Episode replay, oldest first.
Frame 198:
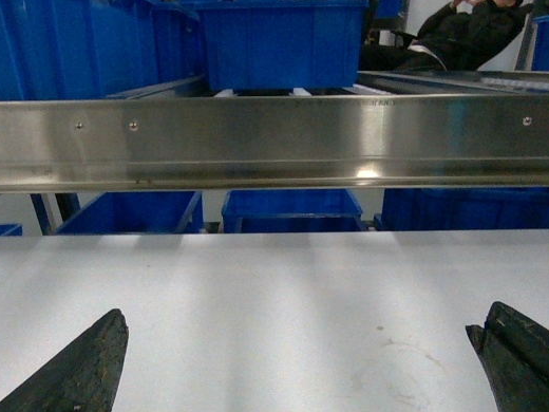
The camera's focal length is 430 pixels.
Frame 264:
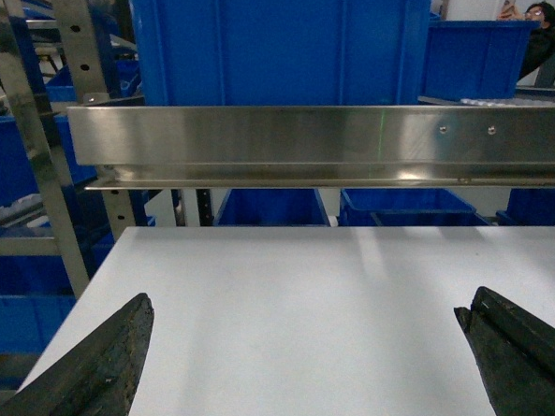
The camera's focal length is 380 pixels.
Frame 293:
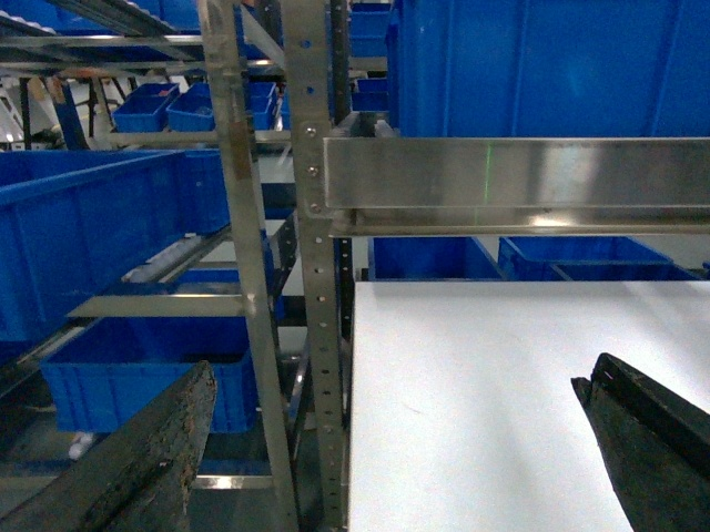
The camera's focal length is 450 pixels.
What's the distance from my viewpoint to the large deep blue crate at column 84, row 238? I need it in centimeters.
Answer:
59 cm.
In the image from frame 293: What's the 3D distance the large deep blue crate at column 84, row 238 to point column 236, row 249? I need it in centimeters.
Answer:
20 cm.
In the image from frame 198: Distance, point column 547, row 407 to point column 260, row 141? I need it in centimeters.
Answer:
40 cm.
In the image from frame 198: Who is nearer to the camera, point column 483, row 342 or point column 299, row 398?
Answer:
Point column 483, row 342.
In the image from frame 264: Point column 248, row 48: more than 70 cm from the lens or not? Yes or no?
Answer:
No.
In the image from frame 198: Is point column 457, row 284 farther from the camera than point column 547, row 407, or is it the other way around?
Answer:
Point column 457, row 284.
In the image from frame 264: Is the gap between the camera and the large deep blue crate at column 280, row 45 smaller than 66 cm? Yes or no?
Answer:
Yes.
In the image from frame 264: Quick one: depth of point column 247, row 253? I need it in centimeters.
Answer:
50 cm.
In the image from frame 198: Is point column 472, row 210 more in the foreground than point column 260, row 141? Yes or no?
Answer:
No.
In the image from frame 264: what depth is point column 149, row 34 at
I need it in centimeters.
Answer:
42 cm.
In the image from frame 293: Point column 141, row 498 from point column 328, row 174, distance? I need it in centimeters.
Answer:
40 cm.
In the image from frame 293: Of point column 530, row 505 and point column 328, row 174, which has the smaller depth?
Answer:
Point column 530, row 505.
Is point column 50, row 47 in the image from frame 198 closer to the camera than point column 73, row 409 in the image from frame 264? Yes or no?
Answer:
No.
